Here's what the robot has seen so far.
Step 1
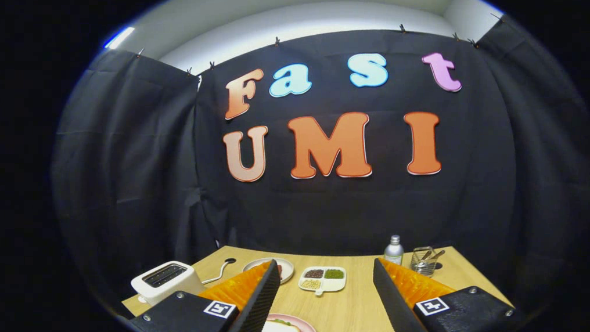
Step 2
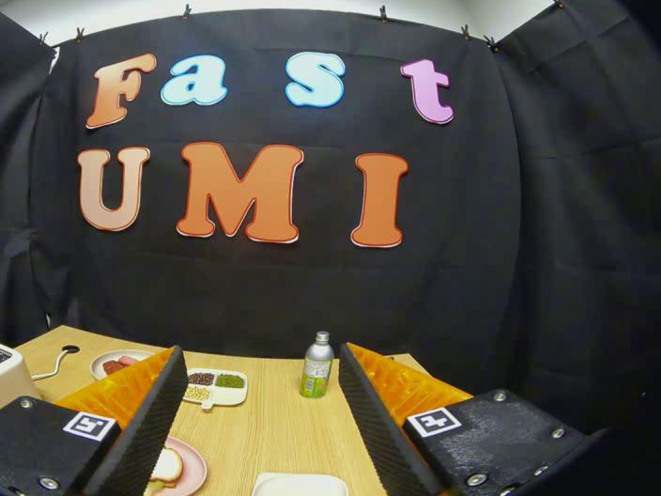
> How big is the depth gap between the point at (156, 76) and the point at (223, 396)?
10.4 in
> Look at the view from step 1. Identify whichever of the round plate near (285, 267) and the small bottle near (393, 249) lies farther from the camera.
the round plate
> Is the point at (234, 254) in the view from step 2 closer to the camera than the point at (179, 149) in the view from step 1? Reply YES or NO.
YES
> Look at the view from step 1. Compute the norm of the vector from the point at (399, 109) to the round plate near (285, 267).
36.3 in
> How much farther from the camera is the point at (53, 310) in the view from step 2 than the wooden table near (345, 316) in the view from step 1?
19.1 in
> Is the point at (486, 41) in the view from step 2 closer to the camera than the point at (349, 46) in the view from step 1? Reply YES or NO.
NO
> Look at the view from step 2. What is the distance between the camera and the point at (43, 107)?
30.0 in
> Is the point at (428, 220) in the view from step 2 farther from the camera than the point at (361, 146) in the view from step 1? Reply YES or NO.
YES
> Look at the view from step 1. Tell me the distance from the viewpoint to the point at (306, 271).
23.0 in
